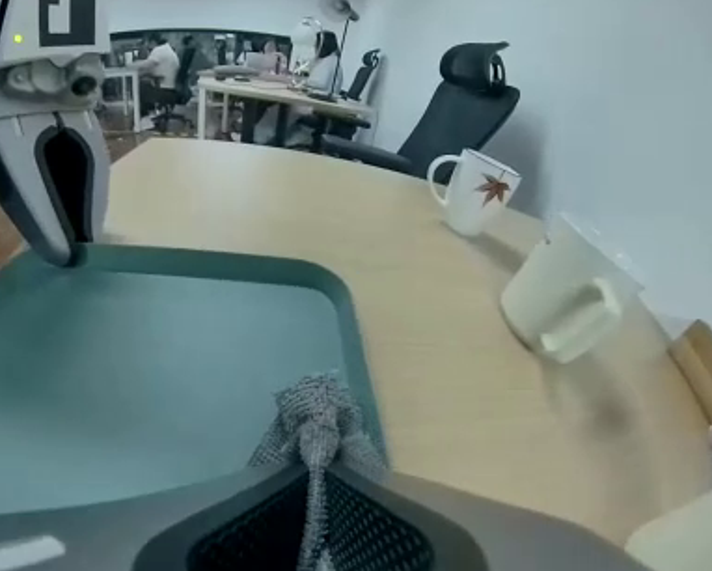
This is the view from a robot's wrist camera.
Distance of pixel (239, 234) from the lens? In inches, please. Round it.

9 in or so.

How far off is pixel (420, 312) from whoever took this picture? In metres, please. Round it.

The camera is 0.21 m from pixel (420, 312).

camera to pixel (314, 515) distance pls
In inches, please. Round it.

Maybe 3 in.

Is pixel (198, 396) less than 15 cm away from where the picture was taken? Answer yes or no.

yes

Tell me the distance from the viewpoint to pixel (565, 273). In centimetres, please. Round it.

Maybe 19 cm.

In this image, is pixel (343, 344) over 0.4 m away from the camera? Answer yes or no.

no

